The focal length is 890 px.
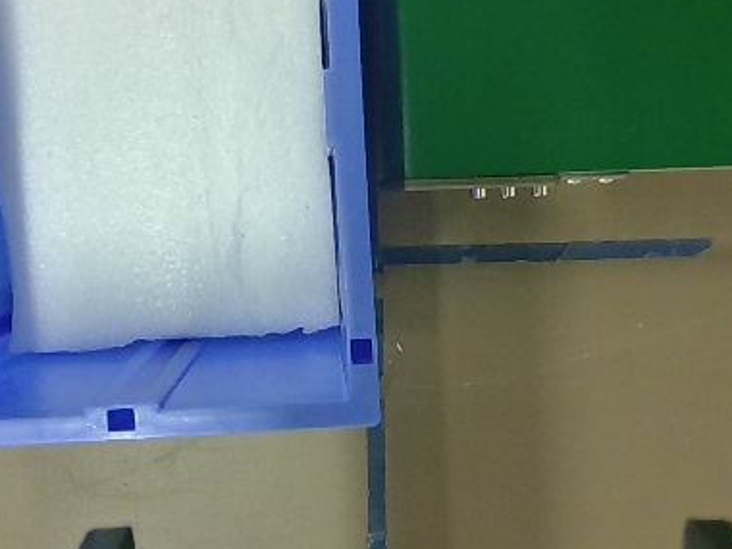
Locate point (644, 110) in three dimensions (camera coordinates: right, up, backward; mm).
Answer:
(127, 75, -411)

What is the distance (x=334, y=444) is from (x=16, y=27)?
0.897 feet

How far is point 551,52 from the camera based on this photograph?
406 mm

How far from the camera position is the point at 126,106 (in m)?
0.438

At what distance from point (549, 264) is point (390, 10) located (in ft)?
0.554

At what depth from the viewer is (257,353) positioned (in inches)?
17.00

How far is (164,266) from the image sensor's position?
446 mm

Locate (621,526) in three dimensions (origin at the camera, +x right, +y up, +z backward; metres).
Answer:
(0.141, -0.139, -0.509)

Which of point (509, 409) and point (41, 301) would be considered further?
point (509, 409)

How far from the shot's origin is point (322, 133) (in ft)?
1.453

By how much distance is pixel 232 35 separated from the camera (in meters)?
0.436

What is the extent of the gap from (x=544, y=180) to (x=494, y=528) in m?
0.207

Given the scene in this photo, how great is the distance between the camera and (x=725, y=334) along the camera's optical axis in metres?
0.499

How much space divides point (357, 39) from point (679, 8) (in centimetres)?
16.6

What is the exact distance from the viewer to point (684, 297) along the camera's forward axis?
0.496 m

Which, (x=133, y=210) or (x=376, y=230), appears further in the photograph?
(x=376, y=230)

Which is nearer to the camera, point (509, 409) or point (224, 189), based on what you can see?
point (224, 189)

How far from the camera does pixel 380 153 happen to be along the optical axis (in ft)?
1.405

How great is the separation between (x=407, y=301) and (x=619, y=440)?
0.140m

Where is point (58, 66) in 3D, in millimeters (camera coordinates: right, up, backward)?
(-153, 103, -434)

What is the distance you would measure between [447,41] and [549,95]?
5.3 centimetres
